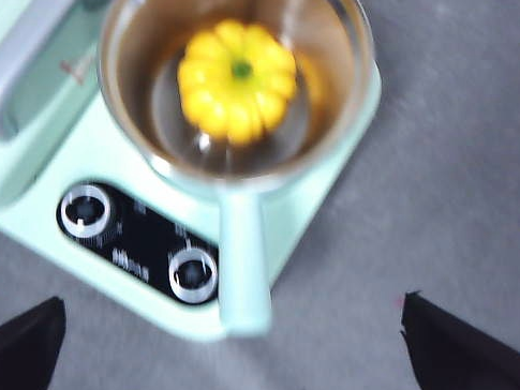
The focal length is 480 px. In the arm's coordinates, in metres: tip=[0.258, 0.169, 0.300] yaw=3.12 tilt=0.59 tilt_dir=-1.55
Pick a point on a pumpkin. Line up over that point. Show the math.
Pumpkin: pixel (237, 80)
Spot straight below the gripper: (241, 306)
Error right in the image ≈ -0.004 m
Error up in the image ≈ 0.140 m
Image right, in the arm's axes = (cos(yaw), sin(yaw)) = (cos(3.12), sin(3.12)) = (-1.000, 0.022)
Image up, in the arm's axes = (-sin(yaw), cos(yaw)) = (-0.022, -1.000)
Move = error right × image right + error up × image up = -0.004 × (-1.000, 0.022) + 0.140 × (-0.022, -1.000) = (0.001, -0.140) m
Target = tip + move = (0.258, 0.169) + (0.001, -0.140) = (0.259, 0.029) m
Distance to move = √(0.001² + (-0.140)²) = 0.140 m
Already lined up (within 0.02 m)? 0.140 ≥ 0.02, so no
